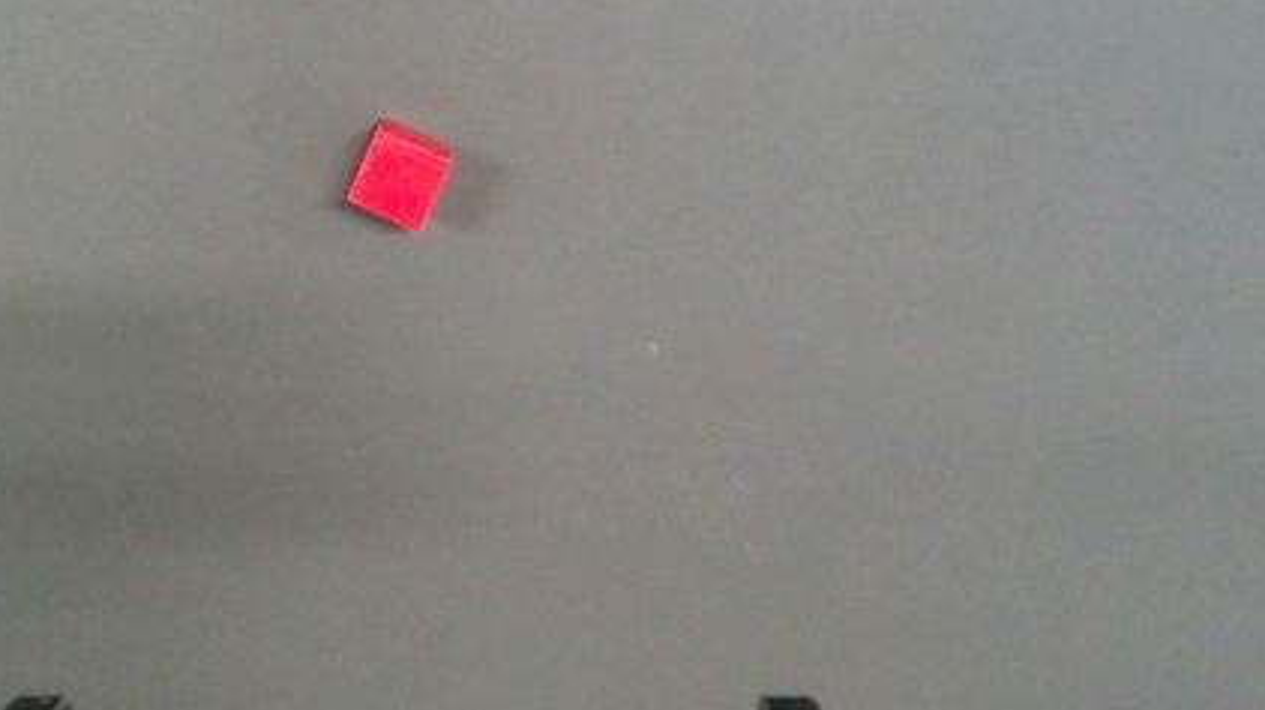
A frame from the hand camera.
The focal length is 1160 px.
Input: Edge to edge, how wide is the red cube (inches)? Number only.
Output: 1.4
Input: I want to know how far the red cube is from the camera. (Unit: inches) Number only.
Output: 20.1
